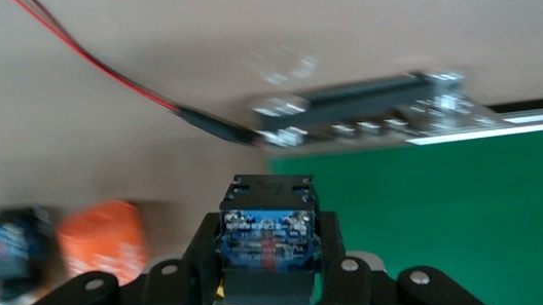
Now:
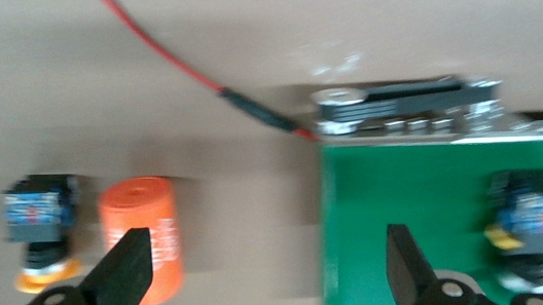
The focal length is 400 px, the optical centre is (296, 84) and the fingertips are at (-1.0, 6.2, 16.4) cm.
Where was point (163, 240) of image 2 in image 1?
[127, 266]
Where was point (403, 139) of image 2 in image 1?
[352, 144]
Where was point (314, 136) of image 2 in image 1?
[265, 147]
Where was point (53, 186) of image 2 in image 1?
[18, 219]
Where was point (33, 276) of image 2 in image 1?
out of view
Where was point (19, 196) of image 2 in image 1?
out of view
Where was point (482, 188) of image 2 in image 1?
[439, 192]
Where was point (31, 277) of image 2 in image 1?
out of view
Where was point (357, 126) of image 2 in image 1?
[302, 134]
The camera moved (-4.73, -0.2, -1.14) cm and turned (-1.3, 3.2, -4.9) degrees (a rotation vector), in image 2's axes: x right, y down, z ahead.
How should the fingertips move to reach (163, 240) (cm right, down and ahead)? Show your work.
Match in image 1: (127, 266)
Lens distortion: small
With the camera's turn undone = (127, 266) rotated by (1.3, -3.2, 4.9) degrees = (87, 244)
Shift in x = 87 - 163 = -76 px
Pixels from centre = 87 - 296 = -209 px
Depth = (focal length * move right - pixels from centre * move ahead) / shift = (400 * (-4.73) - (-209) * (-1.14)) / (-76) = (-1892 - 238.26) / (-76) = -2130.26 / (-76) = 28.0 cm
Right of the camera = (x - centre x) * depth / focal length = (163 - 296) * 28.0 / 400 = -9.3 cm
Down from the camera = (y - centre y) * depth / focal length = (240 - 84) * 28.0 / 400 = 10.9 cm
From the fingertips = (right, down, depth) - fingertips = (-9.3, 10.9, 28.0) - (-1.0, 6.2, 16.4) = (-8.3, 4.7, 11.6) cm
Between the fingers? no
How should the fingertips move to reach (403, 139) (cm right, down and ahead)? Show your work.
Match in image 1: (352, 144)
Lens distortion: small
With the camera's turn undone = (352, 144) rotated by (1.3, -3.2, 4.9) degrees = (324, 138)
Shift in x = 324 - 403 = -79 px
Pixels from centre = 324 - 296 = 28 px
Depth = (focal length * move right - pixels from centre * move ahead) / shift = (400 * (-4.73) - 28 * (-1.14)) / (-79) = (-1892 - (-31.92)) / (-79) = -1860.08 / (-79) = 23.5 cm
Right of the camera = (x - centre x) * depth / focal length = (403 - 296) * 23.5 / 400 = 6.3 cm
Down from the camera = (y - centre y) * depth / focal length = (139 - 84) * 23.5 / 400 = 3.2 cm
From the fingertips = (right, down, depth) - fingertips = (6.3, 3.2, 23.5) - (-1.0, 6.2, 16.4) = (7.3, -3.0, 7.1) cm
Between the fingers? no
